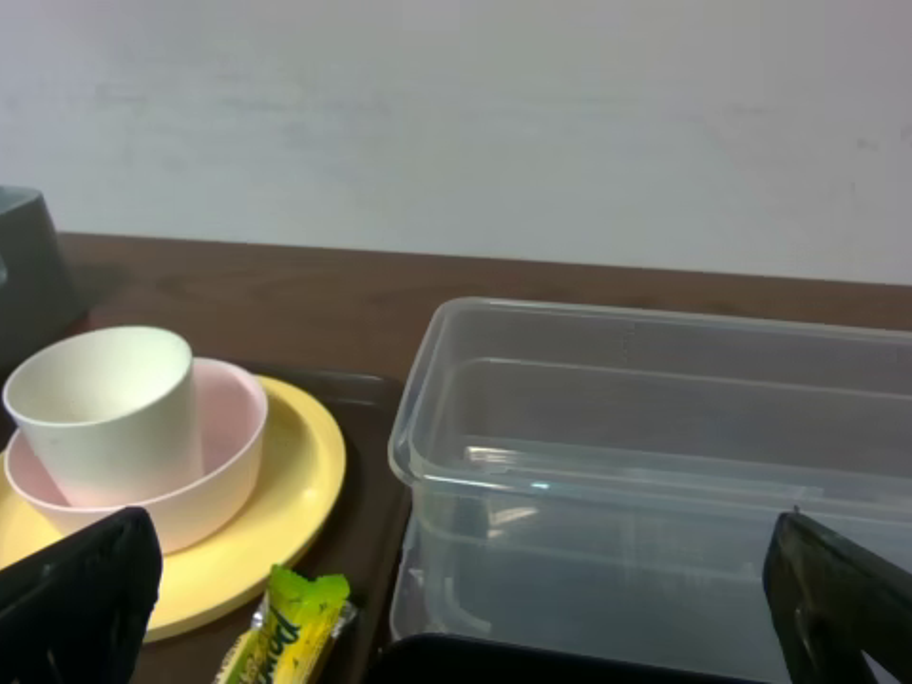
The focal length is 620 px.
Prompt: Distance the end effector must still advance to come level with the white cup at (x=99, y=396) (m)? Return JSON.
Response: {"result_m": 0.180}

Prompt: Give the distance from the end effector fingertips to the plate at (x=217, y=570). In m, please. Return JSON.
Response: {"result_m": 0.230}

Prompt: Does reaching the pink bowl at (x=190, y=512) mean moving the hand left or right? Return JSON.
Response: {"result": "left"}

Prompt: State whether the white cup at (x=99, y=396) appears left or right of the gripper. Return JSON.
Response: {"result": "left"}

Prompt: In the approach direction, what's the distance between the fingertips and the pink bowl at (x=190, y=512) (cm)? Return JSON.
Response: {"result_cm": 15.0}

